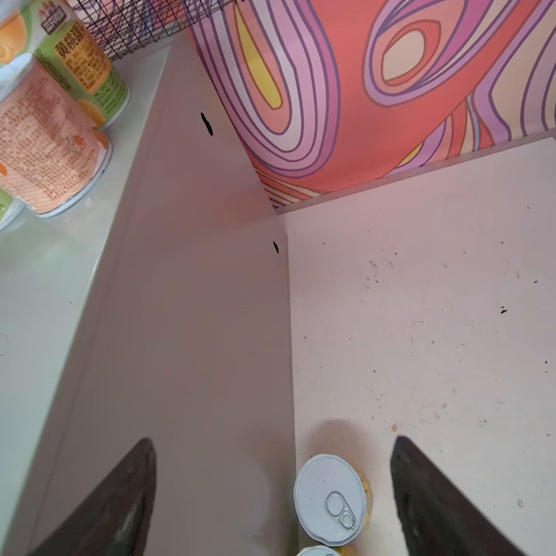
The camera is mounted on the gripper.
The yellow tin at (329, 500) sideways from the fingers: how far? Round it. Right by 7cm.
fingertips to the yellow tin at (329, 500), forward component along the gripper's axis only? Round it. ~13cm.
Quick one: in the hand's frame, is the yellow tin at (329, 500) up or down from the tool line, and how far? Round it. Down by 25cm.
